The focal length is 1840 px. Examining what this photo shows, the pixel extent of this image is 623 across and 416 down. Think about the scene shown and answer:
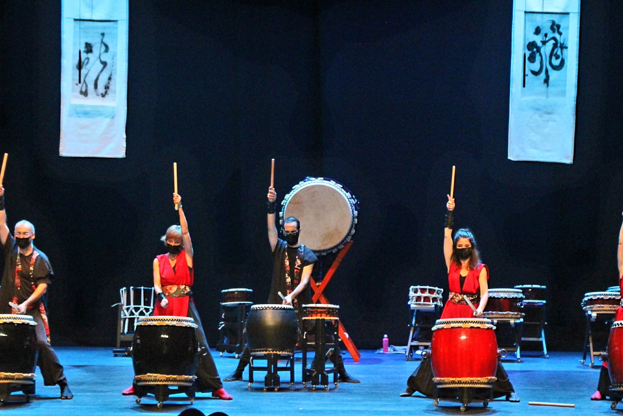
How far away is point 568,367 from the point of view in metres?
16.8

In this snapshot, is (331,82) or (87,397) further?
(331,82)

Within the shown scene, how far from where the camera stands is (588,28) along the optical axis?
2006 cm

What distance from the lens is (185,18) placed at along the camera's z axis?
20047 mm

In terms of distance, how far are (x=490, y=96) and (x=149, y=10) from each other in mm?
3830

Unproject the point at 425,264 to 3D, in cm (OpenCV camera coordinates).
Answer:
(124, 62, 1996)

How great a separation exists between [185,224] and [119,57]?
315 inches

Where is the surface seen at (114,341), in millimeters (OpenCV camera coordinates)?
(-2165, 1464, 20145)

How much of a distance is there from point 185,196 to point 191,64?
1448mm

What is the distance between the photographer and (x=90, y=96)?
778 inches

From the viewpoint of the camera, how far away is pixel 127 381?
44.9 feet

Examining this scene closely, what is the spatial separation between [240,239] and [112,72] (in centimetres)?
226

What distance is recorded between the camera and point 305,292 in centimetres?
1432

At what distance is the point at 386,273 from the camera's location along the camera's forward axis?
65.6 feet

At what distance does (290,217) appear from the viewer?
14.1 meters

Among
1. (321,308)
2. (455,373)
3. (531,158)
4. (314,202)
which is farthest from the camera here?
(531,158)

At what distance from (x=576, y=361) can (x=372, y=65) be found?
13.4ft

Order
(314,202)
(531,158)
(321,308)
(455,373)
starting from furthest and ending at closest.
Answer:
(531,158)
(314,202)
(321,308)
(455,373)

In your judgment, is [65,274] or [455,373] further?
[65,274]

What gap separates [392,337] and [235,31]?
12.3 ft

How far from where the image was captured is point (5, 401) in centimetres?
1109

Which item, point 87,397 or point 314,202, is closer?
point 87,397

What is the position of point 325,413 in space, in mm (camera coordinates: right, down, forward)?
(76, 1116, 9960)
